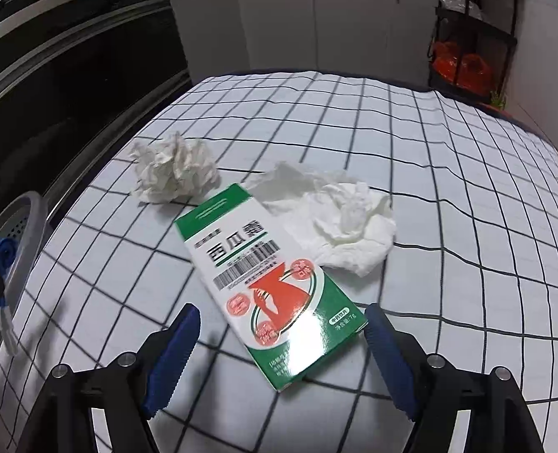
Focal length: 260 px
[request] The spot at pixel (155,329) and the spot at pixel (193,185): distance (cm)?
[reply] roughly 10.9 cm
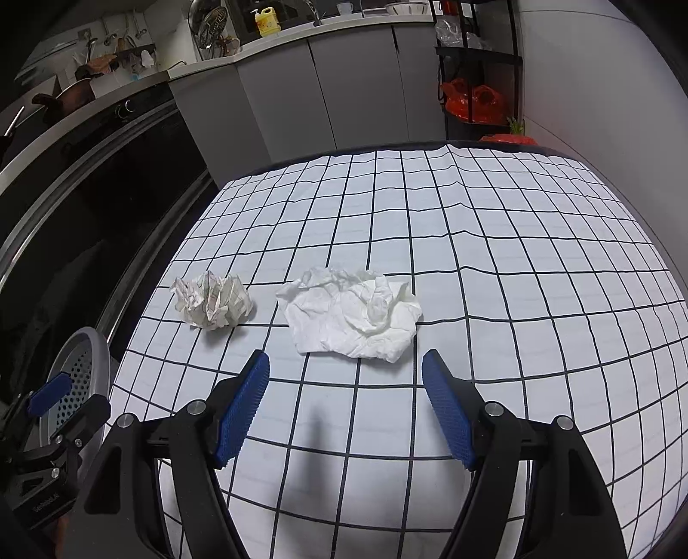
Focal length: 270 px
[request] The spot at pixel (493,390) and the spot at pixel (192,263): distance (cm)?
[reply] roughly 35.2 cm
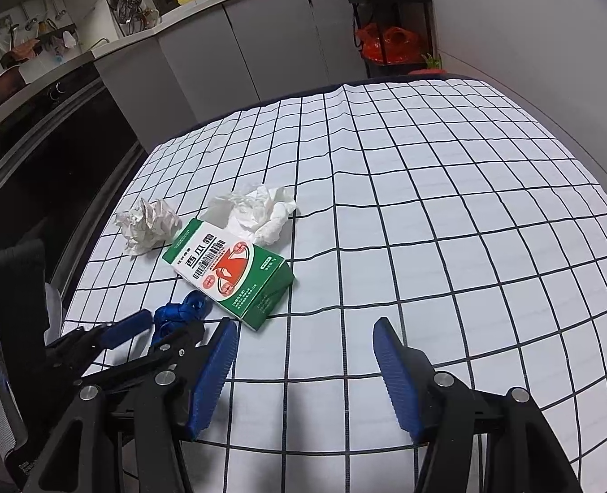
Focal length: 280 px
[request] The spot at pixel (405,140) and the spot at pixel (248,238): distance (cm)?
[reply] roughly 21.2 cm
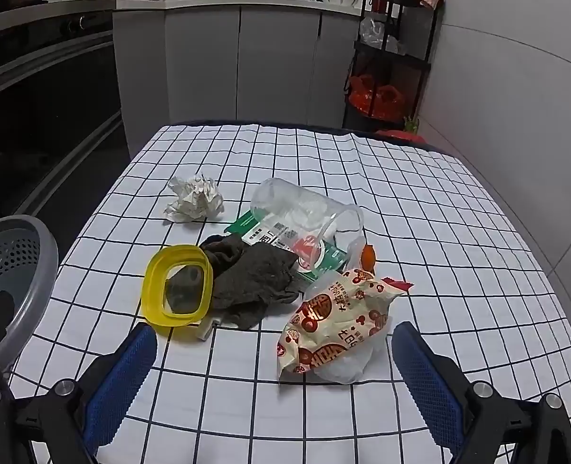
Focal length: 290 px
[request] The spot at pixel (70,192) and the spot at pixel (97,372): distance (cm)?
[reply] roughly 76.2 cm
